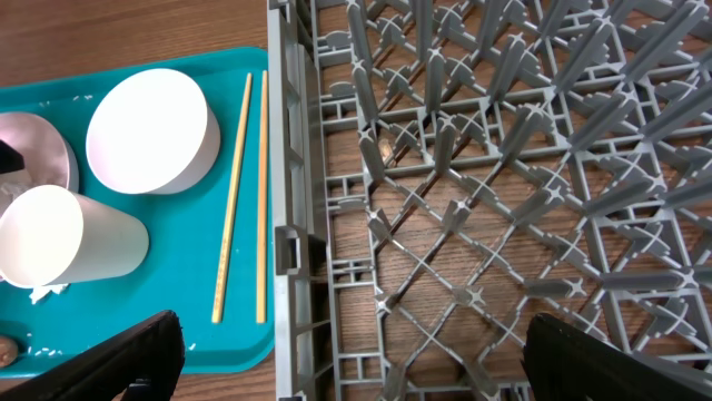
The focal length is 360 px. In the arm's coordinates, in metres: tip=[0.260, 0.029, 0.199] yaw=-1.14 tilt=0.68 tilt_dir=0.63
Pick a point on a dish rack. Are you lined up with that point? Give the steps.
Dish rack: at (502, 167)
Spot straight below the gripper: (392, 301)
Offset right in the picture ≈ 0.090 m
Offset up in the picture ≈ 0.104 m
Picture right, in the arm's axes = (cos(yaw), sin(yaw)) = (cos(-1.14), sin(-1.14)) = (0.418, -0.909)
Picture up, in the arm's axes = (-sin(yaw), cos(yaw)) = (0.909, 0.418)
Move = offset right · picture right + offset up · picture up = 0.090 · (0.418, -0.909) + 0.104 · (0.909, 0.418) = (0.132, -0.038) m
Goal = tip + move = (0.260, 0.029) + (0.132, -0.038) = (0.392, -0.009) m
Length of the move = √(0.132² + (-0.038)²) = 0.137 m
Lined up (within 0.02 m)? 0.137 ≥ 0.02, so no
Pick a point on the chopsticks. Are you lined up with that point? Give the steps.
Chopsticks: at (233, 198)
Spot straight below the gripper: (392, 301)
Offset right in the picture ≈ -0.147 m
Offset up in the picture ≈ 0.088 m
Picture right, in the arm's axes = (cos(yaw), sin(yaw)) = (cos(-1.14), sin(-1.14)) = (0.418, -0.909)
Picture up, in the arm's axes = (-sin(yaw), cos(yaw)) = (0.909, 0.418)
Move = offset right · picture right + offset up · picture up = -0.147 · (0.418, -0.909) + 0.088 · (0.909, 0.418) = (0.019, 0.170) m
Goal = tip + move = (0.260, 0.029) + (0.019, 0.170) = (0.279, 0.199) m
Length of the move = √(0.019² + 0.170²) = 0.171 m
Lined up (within 0.02 m)? 0.171 ≥ 0.02, so no
